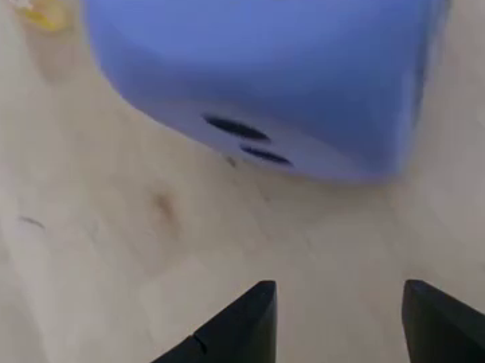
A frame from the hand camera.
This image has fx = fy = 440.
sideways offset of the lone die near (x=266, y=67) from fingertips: Left by 0.6 in
